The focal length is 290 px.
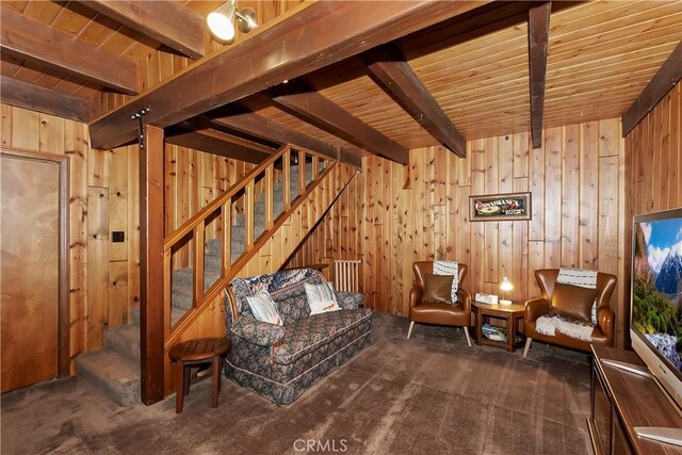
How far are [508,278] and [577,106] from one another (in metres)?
2.04

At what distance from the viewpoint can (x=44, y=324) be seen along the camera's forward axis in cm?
265

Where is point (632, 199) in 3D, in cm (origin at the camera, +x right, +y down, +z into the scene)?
(284, -27, 287)

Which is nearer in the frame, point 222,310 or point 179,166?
point 222,310

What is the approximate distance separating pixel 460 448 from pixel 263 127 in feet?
10.4

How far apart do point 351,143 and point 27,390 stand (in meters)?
4.07

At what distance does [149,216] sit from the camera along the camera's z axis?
7.49 ft

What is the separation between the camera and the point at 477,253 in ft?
13.0

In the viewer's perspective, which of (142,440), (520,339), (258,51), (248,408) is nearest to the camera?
(258,51)

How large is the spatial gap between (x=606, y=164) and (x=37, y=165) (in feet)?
18.5

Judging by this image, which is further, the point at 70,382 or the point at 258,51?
the point at 70,382

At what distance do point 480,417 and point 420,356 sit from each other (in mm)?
1041

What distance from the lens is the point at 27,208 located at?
254cm

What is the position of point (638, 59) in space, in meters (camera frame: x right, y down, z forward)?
(2.01, -1.14, 1.99)

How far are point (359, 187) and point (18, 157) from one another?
389cm

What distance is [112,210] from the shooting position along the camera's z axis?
309 cm

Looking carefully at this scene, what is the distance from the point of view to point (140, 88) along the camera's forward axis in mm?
2219

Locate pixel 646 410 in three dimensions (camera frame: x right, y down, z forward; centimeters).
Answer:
(139, 84, 134)

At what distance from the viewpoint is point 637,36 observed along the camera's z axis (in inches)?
68.9

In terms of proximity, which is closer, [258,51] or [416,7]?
[416,7]

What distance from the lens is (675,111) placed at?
2.03m

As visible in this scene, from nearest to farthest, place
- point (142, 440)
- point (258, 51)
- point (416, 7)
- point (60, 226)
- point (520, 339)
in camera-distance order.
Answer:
point (416, 7)
point (258, 51)
point (142, 440)
point (60, 226)
point (520, 339)

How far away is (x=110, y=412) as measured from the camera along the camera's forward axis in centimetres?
217
